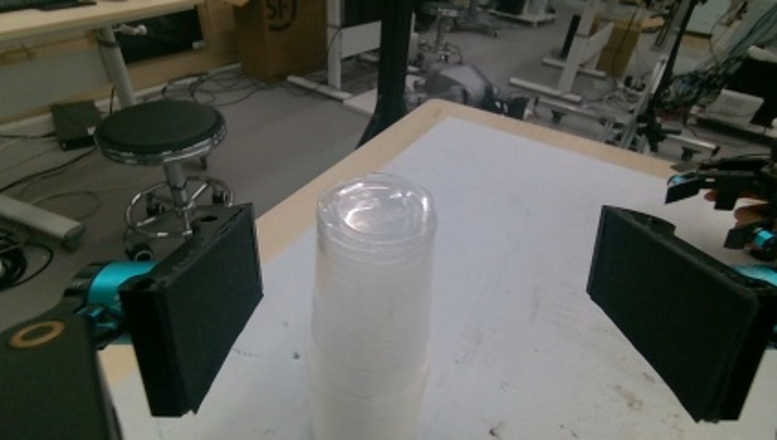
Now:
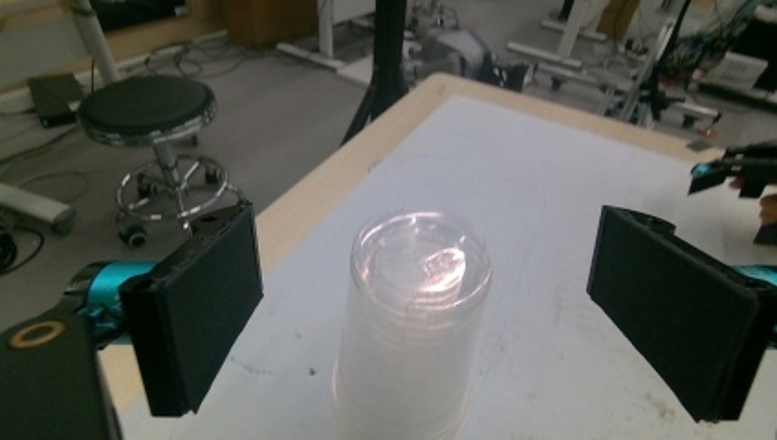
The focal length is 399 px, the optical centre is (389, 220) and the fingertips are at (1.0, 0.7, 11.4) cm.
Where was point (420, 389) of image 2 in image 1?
[377, 332]
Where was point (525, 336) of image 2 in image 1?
[501, 330]
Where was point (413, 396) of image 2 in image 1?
[371, 340]
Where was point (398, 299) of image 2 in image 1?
[353, 239]
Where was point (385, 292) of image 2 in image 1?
[343, 234]
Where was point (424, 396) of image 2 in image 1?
[381, 341]
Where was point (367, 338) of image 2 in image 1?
[330, 280]
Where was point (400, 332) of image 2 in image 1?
[358, 269]
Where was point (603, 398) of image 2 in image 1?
[574, 388]
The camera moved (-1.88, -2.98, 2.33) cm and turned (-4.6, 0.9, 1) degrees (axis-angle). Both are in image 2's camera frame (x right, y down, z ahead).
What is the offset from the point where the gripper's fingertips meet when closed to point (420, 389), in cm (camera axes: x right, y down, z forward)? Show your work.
Match in image 1: (377, 332)
Lens distortion: small
Corrected for the turn = (377, 332) rotated by (4.6, -0.9, -1) degrees = (373, 298)
Shift in y = 298 - 389 = -91 px
Pixels from centre = 298 - 220 = 78 px
Depth = (focal length · move down - pixels from centre · move ahead) / shift = (399 · (-2.98) - 78 · 2.33) / (-91) = (-1189.02 - 181.74) / (-91) = -1370.76 / (-91) = 15.1 cm
Right of the camera = (x - centre x) · depth / focal length = (420 - 389) · 15.1 / 399 = 1.2 cm
Down from the camera = (y - centre y) · depth / focal length = (389 - 220) · 15.1 / 399 = 6.4 cm
Offset = (right, down, depth) - fingertips = (1.2, 6.4, 15.1) - (1.0, 0.7, 11.4) = (0.2, 5.7, 3.7) cm
If I closed now, would that point be between the fingertips? no
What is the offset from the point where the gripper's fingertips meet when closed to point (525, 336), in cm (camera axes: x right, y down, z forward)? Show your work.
Match in image 1: (501, 330)
Lens distortion: small
Corrected for the turn = (501, 330) rotated by (4.6, -0.9, -1) degrees = (494, 294)
Shift in y = 294 - 336 = -42 px
Pixels from centre = 294 - 220 = 74 px
Depth = (focal length · move down - pixels from centre · move ahead) / shift = (399 · (-2.98) - 74 · 2.33) / (-42) = (-1189.02 - 172.42) / (-42) = -1361.44 / (-42) = 32.4 cm
Right of the camera = (x - centre x) · depth / focal length = (525 - 389) · 32.4 / 399 = 11.0 cm
Down from the camera = (y - centre y) · depth / focal length = (336 - 220) · 32.4 / 399 = 9.4 cm
Offset = (right, down, depth) - fingertips = (11.0, 9.4, 32.4) - (1.0, 0.7, 11.4) = (10.0, 8.7, 21.0) cm
If I closed now, would that point be between the fingertips? no
